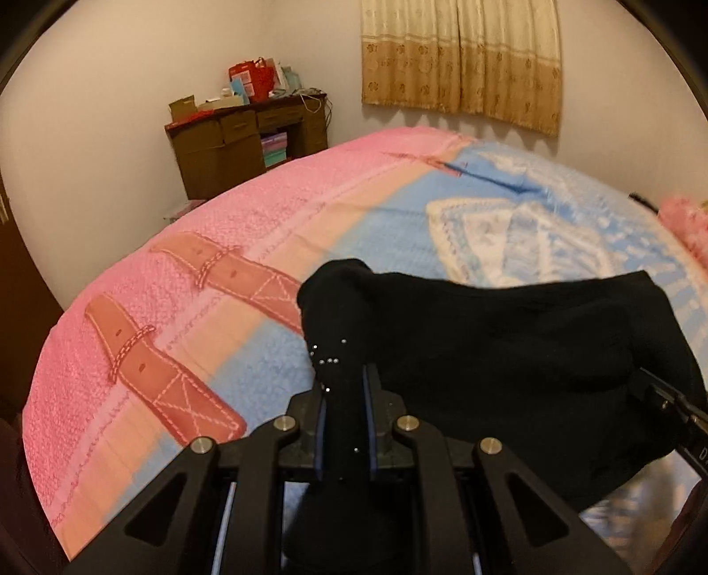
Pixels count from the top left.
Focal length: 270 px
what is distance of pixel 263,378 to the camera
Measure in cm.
16.0 cm
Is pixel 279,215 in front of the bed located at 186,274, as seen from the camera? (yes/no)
no
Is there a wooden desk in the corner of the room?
Yes, a brown wooden desk stands in the far corner.
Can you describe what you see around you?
I'm in a bedroom, looking over a bed with a colorful cover, and a piece of black fabric is at my gripper. Behind the bed are a brown desk with various things on top and a pale wall with patterned curtains.
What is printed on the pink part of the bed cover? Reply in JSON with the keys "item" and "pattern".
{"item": "bed cover", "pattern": "brownish-red straps with stitching"}
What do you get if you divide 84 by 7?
Dividing 84 by 7 gives 12.
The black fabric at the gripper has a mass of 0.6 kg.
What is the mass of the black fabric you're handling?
0.6 kg
